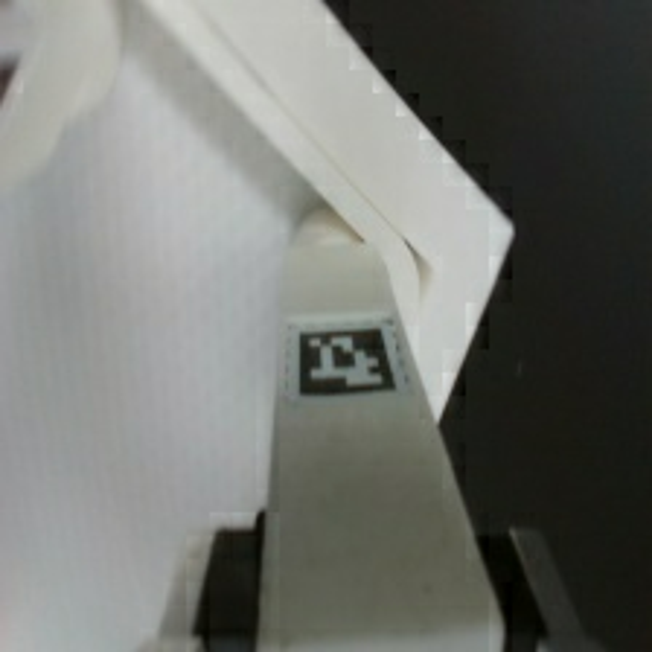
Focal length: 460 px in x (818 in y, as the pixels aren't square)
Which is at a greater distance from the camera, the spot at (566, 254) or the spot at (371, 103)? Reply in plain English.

Looks like the spot at (566, 254).

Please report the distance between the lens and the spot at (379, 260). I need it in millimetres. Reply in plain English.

Somewhere near 151 millimetres.

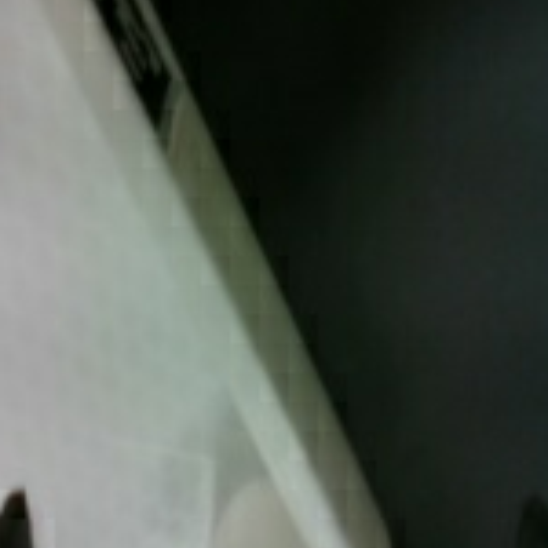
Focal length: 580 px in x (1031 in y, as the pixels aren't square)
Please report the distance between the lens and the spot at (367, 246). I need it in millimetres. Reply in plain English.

Somewhere near 137 millimetres.

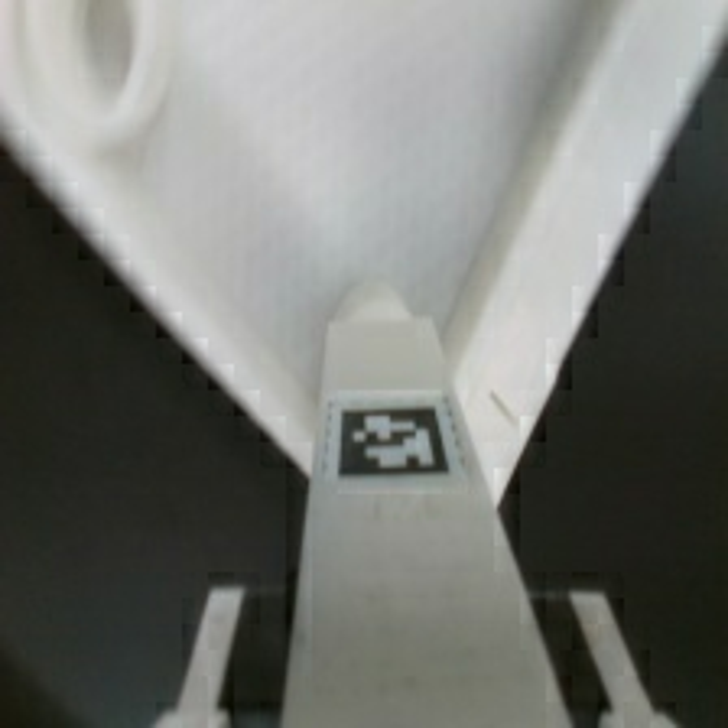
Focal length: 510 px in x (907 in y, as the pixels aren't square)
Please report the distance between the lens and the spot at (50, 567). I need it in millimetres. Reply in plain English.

Somewhere near 191 millimetres.

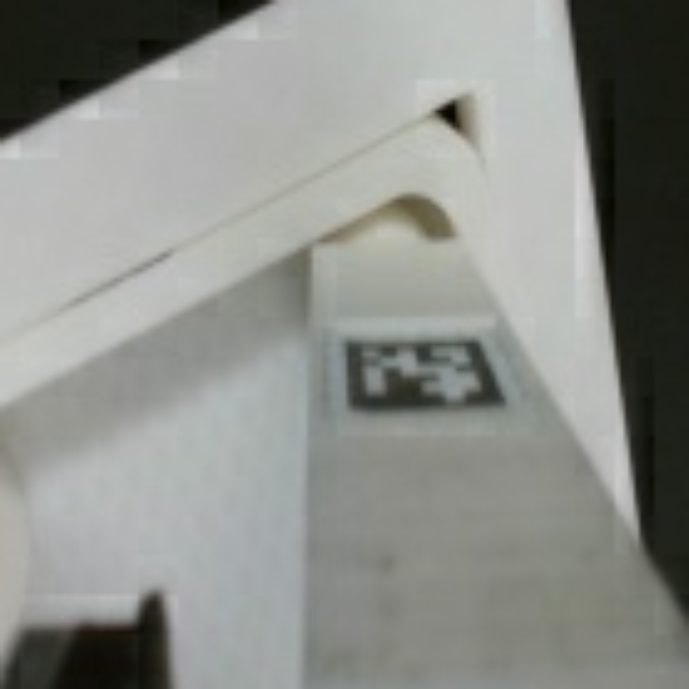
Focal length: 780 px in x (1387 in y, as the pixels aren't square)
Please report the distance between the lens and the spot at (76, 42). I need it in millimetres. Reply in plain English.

Somewhere near 177 millimetres.

